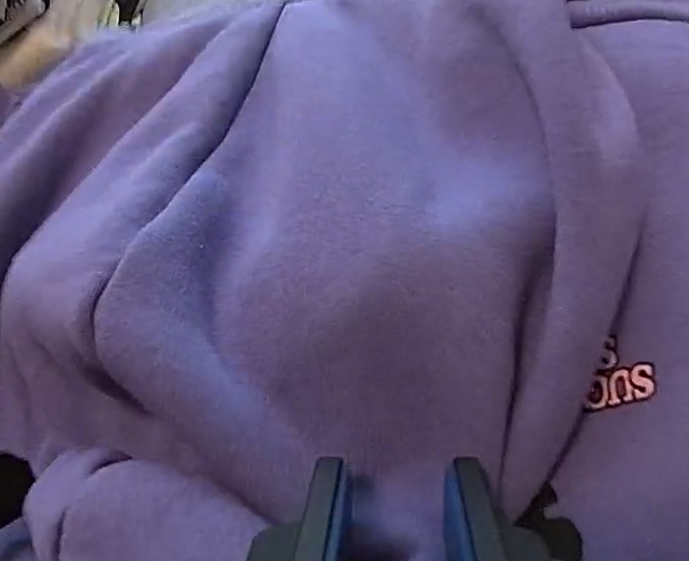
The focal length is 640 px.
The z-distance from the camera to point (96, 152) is twenty-two centimetres.
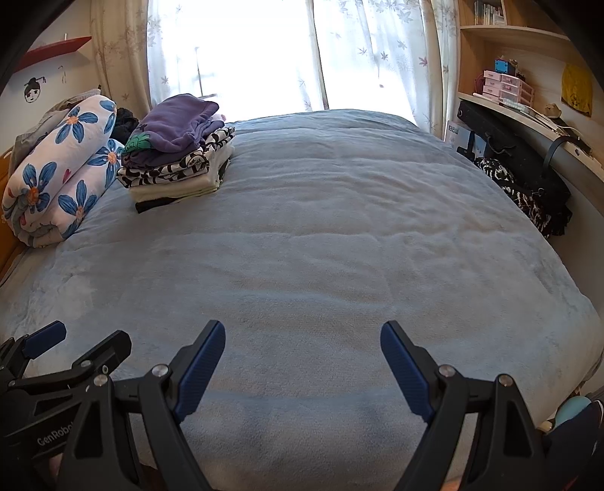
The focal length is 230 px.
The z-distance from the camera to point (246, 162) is sixty-six centimetres.
